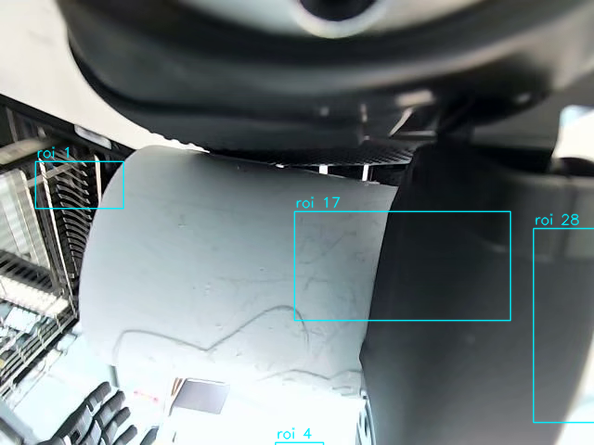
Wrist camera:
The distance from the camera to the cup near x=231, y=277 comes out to 7.2 centimeters.
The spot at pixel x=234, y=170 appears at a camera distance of 8.2 centimeters.
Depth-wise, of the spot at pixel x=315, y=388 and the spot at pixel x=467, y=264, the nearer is the spot at pixel x=467, y=264.
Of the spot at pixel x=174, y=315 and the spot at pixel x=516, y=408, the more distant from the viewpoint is the spot at pixel x=174, y=315.
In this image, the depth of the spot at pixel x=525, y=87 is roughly 4.6 centimeters.
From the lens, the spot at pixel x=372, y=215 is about 7.6 centimeters away.
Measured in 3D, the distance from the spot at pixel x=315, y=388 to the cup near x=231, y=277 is 3.8 centimeters.
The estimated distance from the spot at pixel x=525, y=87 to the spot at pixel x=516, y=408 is 5.5 centimeters.
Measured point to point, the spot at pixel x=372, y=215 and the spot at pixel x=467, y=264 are 3.4 centimeters apart.
